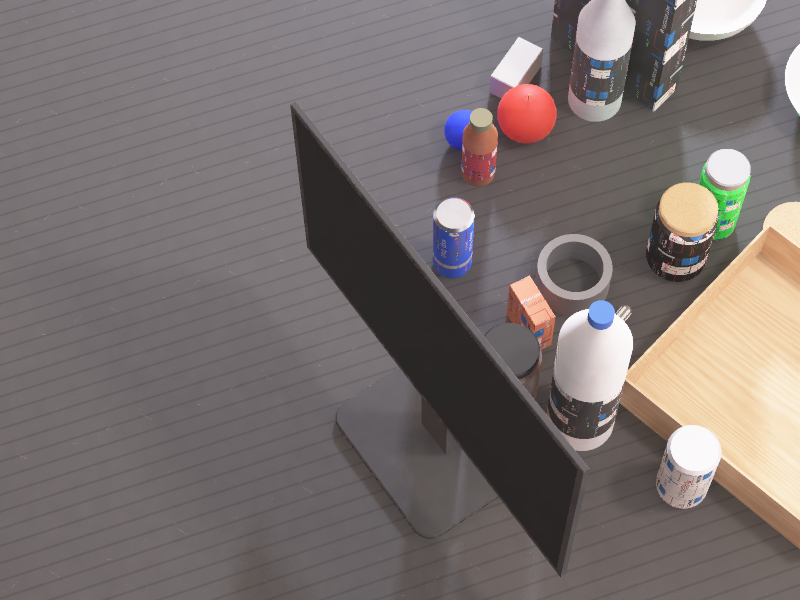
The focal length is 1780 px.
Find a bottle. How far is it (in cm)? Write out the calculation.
Location: (479, 148)
Edges: (462, 146), (496, 148)
Size in pixels = sqrt((496 - 462)^2 + (148 - 146)^2) = 34 px
Actual size: about 4.6 cm
Distance from the camera = focal length * actual size / size in pixels = 1780 * 4.6 / 34 = 240.8 cm
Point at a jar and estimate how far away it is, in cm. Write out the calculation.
Location: (682, 232)
Edges: (652, 224), (712, 239)
Size in pixels = sqrt((712 - 652)^2 + (239 - 224)^2) = 62 px
Actual size: about 8.0 cm
Distance from the camera = focal length * actual size / size in pixels = 1780 * 8.0 / 62 = 229.7 cm
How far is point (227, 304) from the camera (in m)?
2.39
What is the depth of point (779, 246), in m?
2.37
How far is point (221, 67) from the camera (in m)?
2.57
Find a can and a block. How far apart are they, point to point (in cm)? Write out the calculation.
Can: pixel (453, 237), depth: about 230.0 cm
Block: pixel (516, 67), depth: about 250.8 cm
Gap in the image plane: about 26.4 cm
Depth gap = 250.8 - 230.0 = 20.8 cm
Distance = sqrt(gap in the image plane^2 + depth gap^2) = sqrt(26.4^2 + 20.8^2) = 33.6 cm
